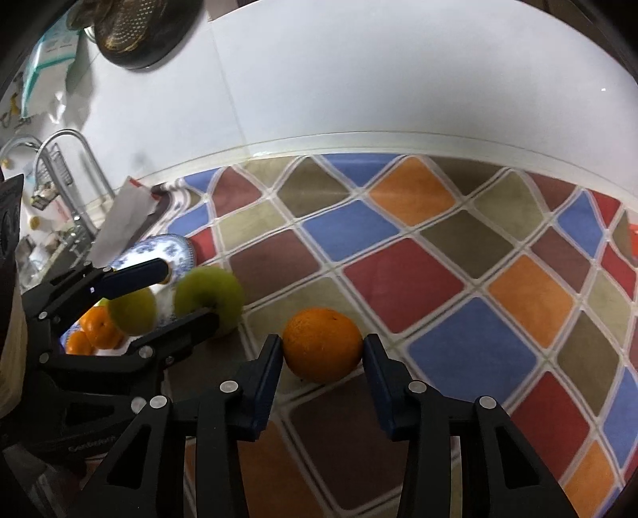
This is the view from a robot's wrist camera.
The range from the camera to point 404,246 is 19 centimetres.
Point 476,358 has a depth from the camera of 12 centimetres.
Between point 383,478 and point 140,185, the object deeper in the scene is point 140,185.
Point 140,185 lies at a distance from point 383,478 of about 48 centimetres.
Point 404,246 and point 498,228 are 10 centimetres apart.
